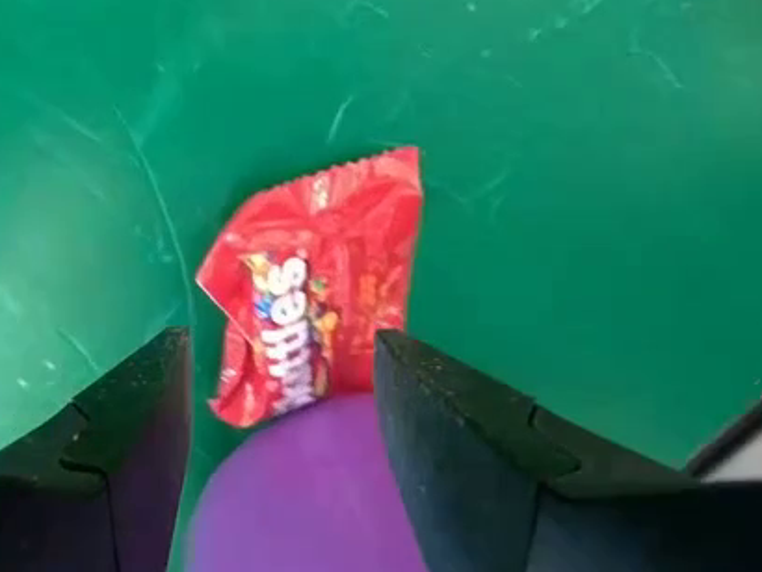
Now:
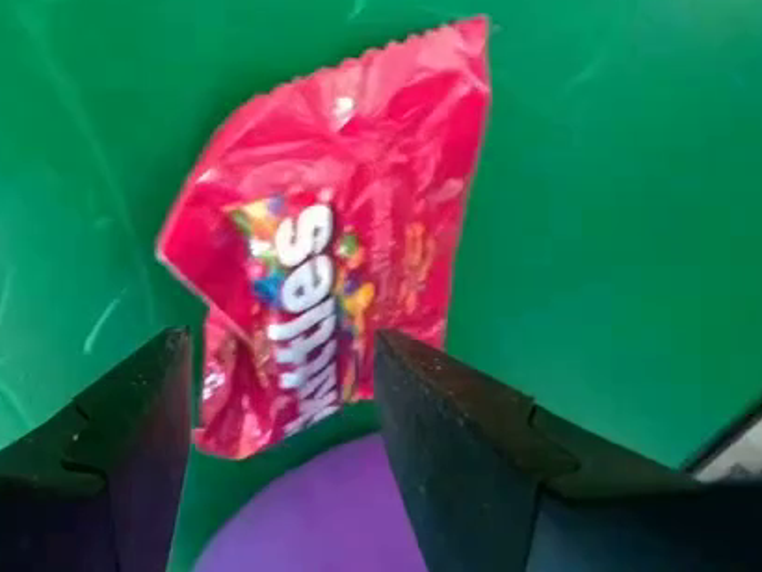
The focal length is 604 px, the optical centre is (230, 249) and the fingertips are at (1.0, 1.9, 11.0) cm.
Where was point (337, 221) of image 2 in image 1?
[309, 270]
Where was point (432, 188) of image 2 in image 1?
[381, 252]
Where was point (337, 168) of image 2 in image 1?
[311, 237]
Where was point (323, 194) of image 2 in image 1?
[301, 252]
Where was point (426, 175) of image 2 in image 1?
[374, 245]
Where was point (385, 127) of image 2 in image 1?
[345, 213]
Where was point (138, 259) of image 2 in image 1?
[187, 284]
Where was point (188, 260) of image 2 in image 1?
[215, 287]
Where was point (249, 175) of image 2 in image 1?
[255, 238]
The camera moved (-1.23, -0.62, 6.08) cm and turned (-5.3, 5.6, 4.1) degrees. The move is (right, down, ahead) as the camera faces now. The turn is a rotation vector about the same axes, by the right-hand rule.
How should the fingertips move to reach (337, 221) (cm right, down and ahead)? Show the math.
Same point in image 1: (309, 270)
Lens distortion: small
Without the rotation = (309, 270) rotated by (5.3, -5.6, -4.1) degrees = (249, 211)
Shift in x = 249 - 337 = -88 px
Pixels from centre = 249 - 230 = 19 px
Depth = (focal length × move right - pixels from centre × move ahead) / shift = (604 × (-1.23) - 19 × 6.08) / (-88) = (-742.92 - 115.52) / (-88) = -858.44 / (-88) = 9.8 cm
Right of the camera = (x - centre x) × depth / focal length = (337 - 230) × 9.8 / 604 = 1.7 cm
Down from the camera = (y - centre y) × depth / focal length = (221 - 249) × 9.8 / 604 = -0.5 cm
Offset = (right, down, depth) - fingertips = (1.7, -0.5, 9.8) - (1.0, 1.9, 11.0) = (0.7, -2.4, -1.2) cm
Would closing now pinch that exact spot? no
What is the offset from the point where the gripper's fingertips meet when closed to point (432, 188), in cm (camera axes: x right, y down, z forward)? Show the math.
Same point in image 1: (381, 252)
Lens distortion: small
Without the rotation = (381, 252) rotated by (5.3, -5.6, -4.1) degrees = (318, 188)
Shift in x = 318 - 432 = -114 px
Pixels from centre = 318 - 230 = 88 px
Depth = (focal length × move right - pixels from centre × move ahead) / shift = (604 × (-1.23) - 88 × 6.08) / (-114) = (-742.92 - 535.04) / (-114) = -1277.96 / (-114) = 11.2 cm
Right of the camera = (x - centre x) × depth / focal length = (432 - 230) × 11.2 / 604 = 3.7 cm
Down from the camera = (y - centre y) × depth / focal length = (188 - 249) × 11.2 / 604 = -1.1 cm
Offset = (right, down, depth) - fingertips = (3.7, -1.1, 11.2) - (1.0, 1.9, 11.0) = (2.7, -3.0, 0.2) cm
Would closing now pinch that exact spot? no
